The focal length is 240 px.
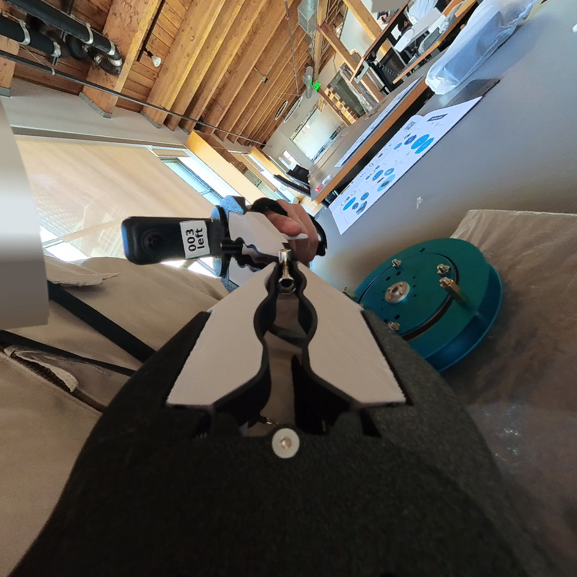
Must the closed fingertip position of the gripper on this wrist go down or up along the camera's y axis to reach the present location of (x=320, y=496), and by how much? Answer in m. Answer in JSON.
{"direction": "down", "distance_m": 0.053}

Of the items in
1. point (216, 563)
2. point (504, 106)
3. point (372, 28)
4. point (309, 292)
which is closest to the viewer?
point (216, 563)

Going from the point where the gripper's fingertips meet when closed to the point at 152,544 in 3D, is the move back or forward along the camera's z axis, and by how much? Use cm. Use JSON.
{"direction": "back", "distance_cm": 11.3}

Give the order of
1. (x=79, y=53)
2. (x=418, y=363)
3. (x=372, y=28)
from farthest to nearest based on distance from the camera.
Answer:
(x=372, y=28), (x=79, y=53), (x=418, y=363)

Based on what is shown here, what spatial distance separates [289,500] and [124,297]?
330 millimetres

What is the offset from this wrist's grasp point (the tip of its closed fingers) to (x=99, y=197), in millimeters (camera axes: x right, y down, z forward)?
(-1856, -879, 2228)

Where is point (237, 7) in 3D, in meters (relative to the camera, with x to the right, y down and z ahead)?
(-0.742, -4.124, 3.547)

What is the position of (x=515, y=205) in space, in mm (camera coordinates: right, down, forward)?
(174, -63, 185)

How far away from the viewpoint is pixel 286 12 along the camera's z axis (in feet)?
14.996

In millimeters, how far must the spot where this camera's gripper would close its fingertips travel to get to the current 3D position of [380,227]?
260

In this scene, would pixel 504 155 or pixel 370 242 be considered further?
pixel 370 242

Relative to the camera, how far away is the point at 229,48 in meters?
4.130

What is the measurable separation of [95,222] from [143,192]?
32.58 inches

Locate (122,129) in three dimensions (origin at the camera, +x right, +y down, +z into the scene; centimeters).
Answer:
(-219.6, -210.0, 320.7)

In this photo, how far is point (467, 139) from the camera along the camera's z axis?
1.047ft

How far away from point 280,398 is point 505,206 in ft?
0.925

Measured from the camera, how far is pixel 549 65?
0.275 metres

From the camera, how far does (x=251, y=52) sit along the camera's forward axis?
15.380 feet

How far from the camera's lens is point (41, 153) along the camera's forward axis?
224.5 centimetres

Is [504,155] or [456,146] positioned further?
[456,146]

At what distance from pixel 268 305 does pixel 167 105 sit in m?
5.085

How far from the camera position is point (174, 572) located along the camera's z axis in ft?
0.120

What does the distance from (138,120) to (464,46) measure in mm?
4630

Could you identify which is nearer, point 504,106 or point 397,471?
point 397,471

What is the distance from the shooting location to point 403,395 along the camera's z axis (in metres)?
0.065

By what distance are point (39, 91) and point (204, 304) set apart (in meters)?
3.864

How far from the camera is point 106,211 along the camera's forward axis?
2.353 metres
